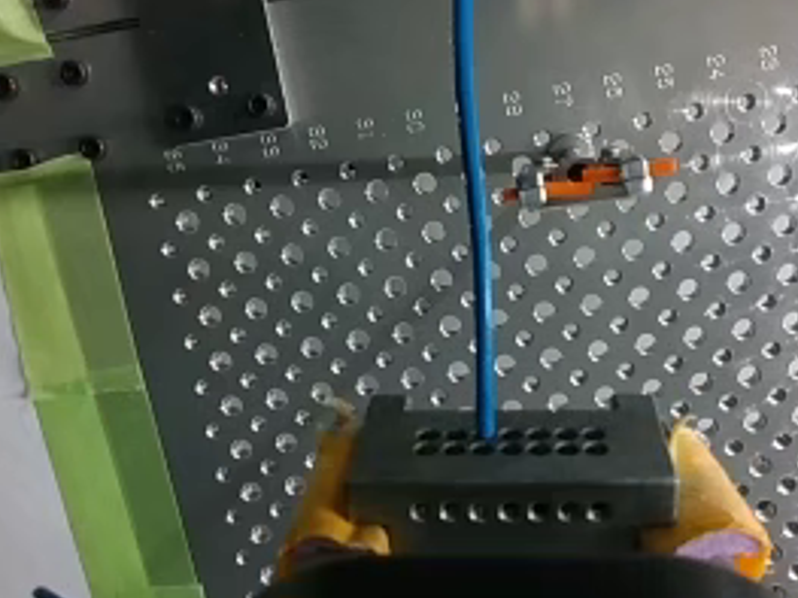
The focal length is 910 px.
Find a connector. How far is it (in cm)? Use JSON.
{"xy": [511, 472], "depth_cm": 11.6}
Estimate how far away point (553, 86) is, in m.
0.360
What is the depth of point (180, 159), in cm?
37.3
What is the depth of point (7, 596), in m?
0.422
